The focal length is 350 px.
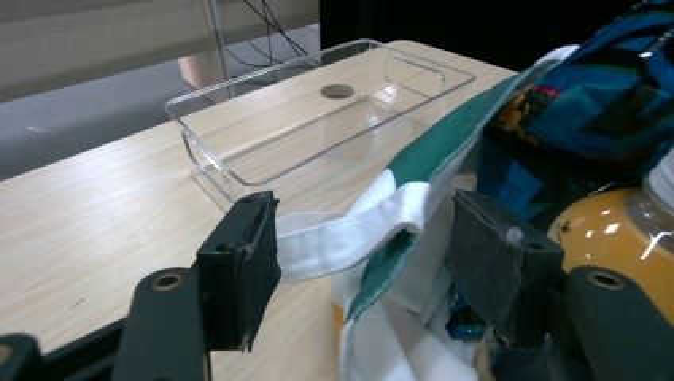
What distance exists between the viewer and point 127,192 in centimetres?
32.5

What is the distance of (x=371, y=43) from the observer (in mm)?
430

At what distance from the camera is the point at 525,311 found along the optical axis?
0.073m

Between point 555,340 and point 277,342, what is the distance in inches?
7.27

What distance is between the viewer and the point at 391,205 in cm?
11.7

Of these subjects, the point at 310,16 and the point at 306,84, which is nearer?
the point at 306,84

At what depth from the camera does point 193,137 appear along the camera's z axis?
0.272m

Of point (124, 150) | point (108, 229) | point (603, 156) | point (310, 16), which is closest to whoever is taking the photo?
point (603, 156)

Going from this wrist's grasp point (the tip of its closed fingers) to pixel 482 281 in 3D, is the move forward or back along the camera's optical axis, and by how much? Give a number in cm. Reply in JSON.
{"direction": "back", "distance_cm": 2.8}

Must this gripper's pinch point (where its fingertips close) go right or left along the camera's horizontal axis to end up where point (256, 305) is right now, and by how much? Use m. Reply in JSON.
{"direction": "left", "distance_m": 0.029}

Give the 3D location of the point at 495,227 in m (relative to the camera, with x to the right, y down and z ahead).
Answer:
(0.037, 0.009, 0.080)

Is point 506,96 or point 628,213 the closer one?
point 628,213

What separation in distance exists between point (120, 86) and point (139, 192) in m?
1.914

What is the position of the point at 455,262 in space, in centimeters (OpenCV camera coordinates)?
(3.4, 2.0, 9.8)

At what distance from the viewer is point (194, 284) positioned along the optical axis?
0.065m

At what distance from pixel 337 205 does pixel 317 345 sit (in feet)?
0.415

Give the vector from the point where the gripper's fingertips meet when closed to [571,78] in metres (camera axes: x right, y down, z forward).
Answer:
(0.084, -0.053, 0.024)

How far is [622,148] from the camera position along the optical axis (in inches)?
5.04

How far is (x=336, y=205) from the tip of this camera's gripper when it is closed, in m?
0.198

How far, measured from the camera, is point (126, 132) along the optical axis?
4.977 ft

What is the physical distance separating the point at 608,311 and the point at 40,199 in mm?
415

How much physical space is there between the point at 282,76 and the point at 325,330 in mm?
292

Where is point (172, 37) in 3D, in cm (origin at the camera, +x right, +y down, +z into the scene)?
(-64.6, -60.2, 134.2)

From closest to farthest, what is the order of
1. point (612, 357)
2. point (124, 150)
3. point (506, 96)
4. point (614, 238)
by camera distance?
point (612, 357) < point (614, 238) < point (506, 96) < point (124, 150)

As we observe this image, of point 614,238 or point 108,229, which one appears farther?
point 108,229

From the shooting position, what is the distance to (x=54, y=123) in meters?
1.578

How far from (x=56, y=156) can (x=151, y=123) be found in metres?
0.385
